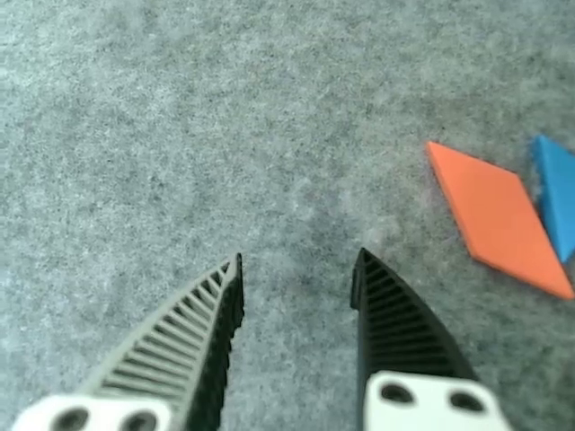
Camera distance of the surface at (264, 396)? About 15.8 cm
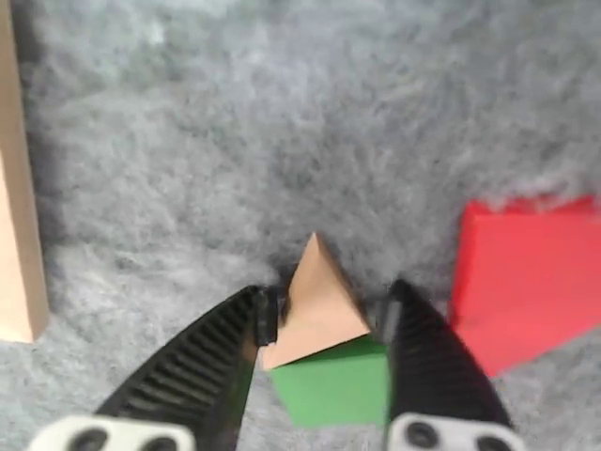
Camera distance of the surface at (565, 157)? About 8.7 cm
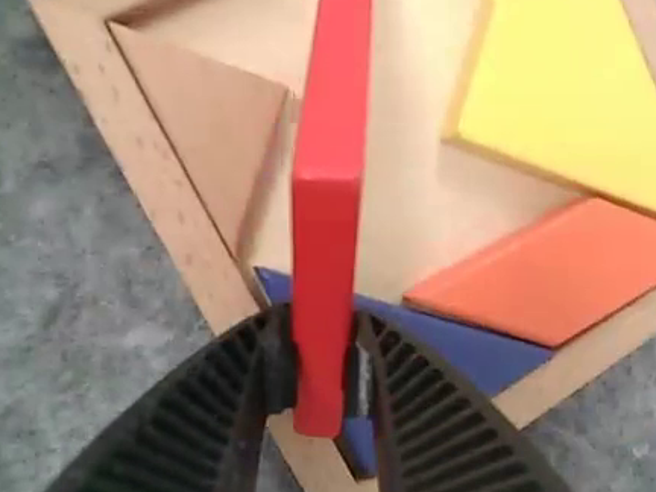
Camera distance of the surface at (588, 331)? About 15.3 cm
